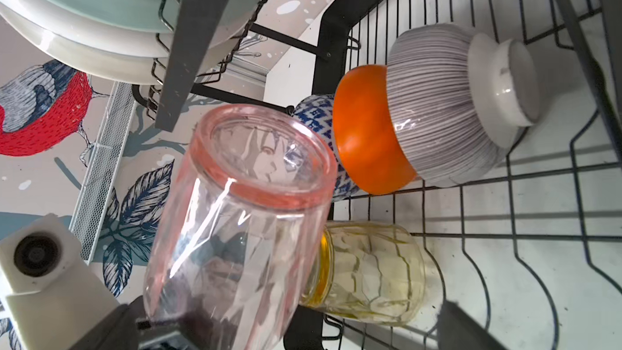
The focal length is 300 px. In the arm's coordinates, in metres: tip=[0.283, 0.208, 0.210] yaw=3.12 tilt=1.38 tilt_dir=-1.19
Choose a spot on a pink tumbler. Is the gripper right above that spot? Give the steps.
Pink tumbler: at (250, 196)
Where the gripper would land: (600, 347)
Gap right in the picture ~ 0.009 m (as if seen from straight overhead; perspective puts the point's pixel left of the landing spot)
Gap up in the picture ~ 0.032 m
Picture right, in the arm's axes = (cos(yaw), sin(yaw)) = (cos(3.12), sin(3.12)) = (-1.000, 0.022)
Picture up, in the arm's axes = (-sin(yaw), cos(yaw)) = (-0.022, -1.000)
Move = gap right * picture right + gap up * picture up = 0.009 * (-1.000, 0.022) + 0.032 * (-0.022, -1.000) = (-0.010, -0.032) m
Target = tip + move = (0.283, 0.208) + (-0.010, -0.032) = (0.273, 0.176) m
Length of the move = sqrt((-0.010)**2 + (-0.032)**2) = 0.034 m
Lined up (within 0.02 m)? 0.034 >= 0.02, so no
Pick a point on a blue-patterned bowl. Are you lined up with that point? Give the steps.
Blue-patterned bowl: at (313, 112)
Where the gripper would land: (600, 347)
Gap right in the picture ~ -0.089 m
Gap up in the picture ~ 0.195 m
Picture right, in the arm's axes = (cos(yaw), sin(yaw)) = (cos(3.12), sin(3.12)) = (-1.000, 0.022)
Picture up, in the arm's axes = (-sin(yaw), cos(yaw)) = (-0.022, -1.000)
Move = gap right * picture right + gap up * picture up = -0.089 * (-1.000, 0.022) + 0.195 * (-0.022, -1.000) = (0.085, -0.197) m
Target = tip + move = (0.283, 0.208) + (0.085, -0.197) = (0.368, 0.011) m
Length of the move = sqrt(0.085**2 + (-0.197)**2) = 0.215 m
Lined up (within 0.02 m)? 0.215 >= 0.02, so no
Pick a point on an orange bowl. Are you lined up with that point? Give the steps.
Orange bowl: at (378, 168)
Where the gripper would land: (600, 347)
Gap right in the picture ~ -0.049 m
Gap up in the picture ~ 0.116 m
Picture right, in the arm's axes = (cos(yaw), sin(yaw)) = (cos(3.12), sin(3.12)) = (-1.000, 0.022)
Picture up, in the arm's axes = (-sin(yaw), cos(yaw)) = (-0.022, -1.000)
Move = gap right * picture right + gap up * picture up = -0.049 * (-1.000, 0.022) + 0.116 * (-0.022, -1.000) = (0.046, -0.117) m
Target = tip + move = (0.283, 0.208) + (0.046, -0.117) = (0.329, 0.091) m
Length of the move = sqrt(0.046**2 + (-0.117)**2) = 0.126 m
Lined up (within 0.02 m)? 0.126 >= 0.02, so no
